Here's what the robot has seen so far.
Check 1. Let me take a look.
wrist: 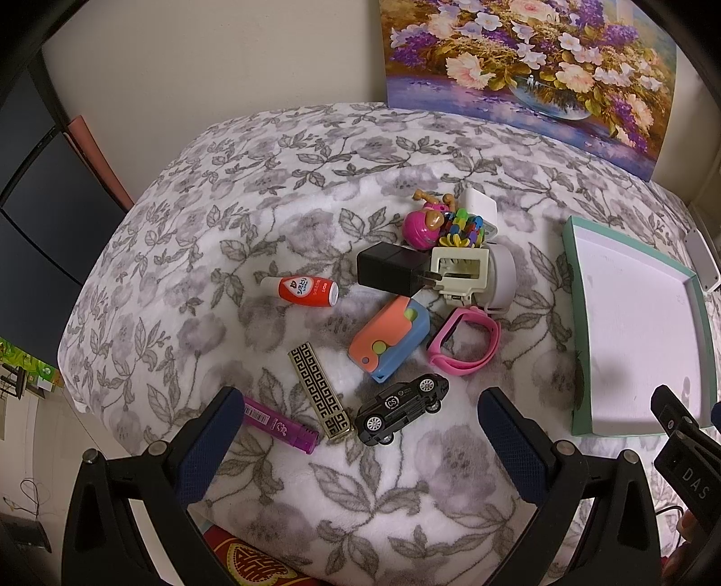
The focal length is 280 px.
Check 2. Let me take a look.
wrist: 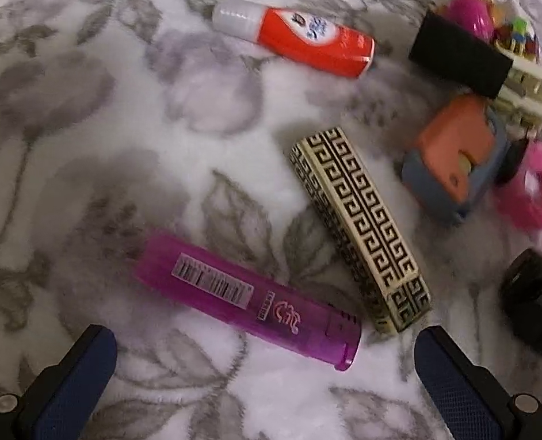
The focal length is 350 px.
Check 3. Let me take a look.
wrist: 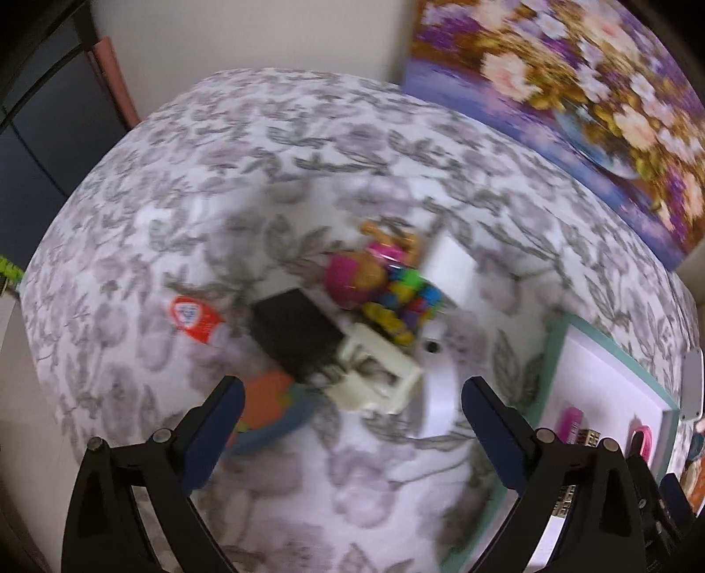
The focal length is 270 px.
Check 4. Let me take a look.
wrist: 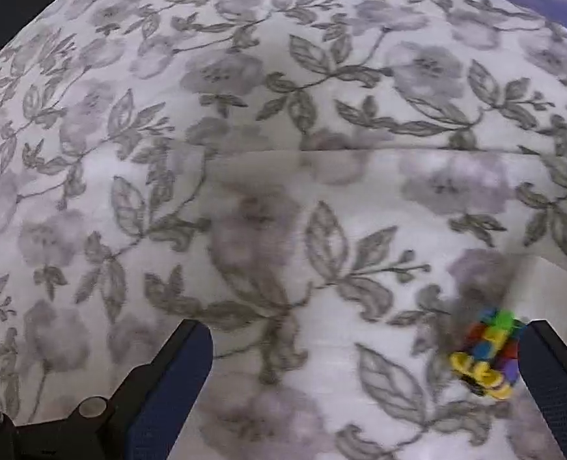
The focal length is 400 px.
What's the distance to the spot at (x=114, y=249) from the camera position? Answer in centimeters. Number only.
26.1

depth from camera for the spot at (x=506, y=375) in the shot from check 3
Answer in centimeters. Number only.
17.9

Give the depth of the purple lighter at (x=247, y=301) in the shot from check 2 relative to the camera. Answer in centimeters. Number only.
11.0

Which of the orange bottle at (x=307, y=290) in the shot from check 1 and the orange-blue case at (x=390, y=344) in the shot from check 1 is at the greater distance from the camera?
orange bottle

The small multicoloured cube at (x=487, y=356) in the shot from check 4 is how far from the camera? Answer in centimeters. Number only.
17.2

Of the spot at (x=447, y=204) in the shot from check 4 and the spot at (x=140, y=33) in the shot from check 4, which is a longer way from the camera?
spot at (x=140, y=33) in the shot from check 4

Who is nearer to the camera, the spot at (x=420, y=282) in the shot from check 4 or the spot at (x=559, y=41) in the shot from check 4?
spot at (x=420, y=282) in the shot from check 4

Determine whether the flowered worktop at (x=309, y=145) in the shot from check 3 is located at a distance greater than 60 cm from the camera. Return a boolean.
False

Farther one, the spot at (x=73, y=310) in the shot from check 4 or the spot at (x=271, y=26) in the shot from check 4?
spot at (x=271, y=26) in the shot from check 4

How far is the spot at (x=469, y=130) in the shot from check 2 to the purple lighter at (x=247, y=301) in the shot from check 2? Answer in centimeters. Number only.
12.5

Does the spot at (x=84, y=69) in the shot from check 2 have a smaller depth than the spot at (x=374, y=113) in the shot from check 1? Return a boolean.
True

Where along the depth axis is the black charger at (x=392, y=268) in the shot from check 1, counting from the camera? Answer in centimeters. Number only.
21.3

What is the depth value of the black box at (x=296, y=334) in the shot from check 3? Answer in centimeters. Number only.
15.3

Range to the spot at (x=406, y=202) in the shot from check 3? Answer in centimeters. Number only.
23.7

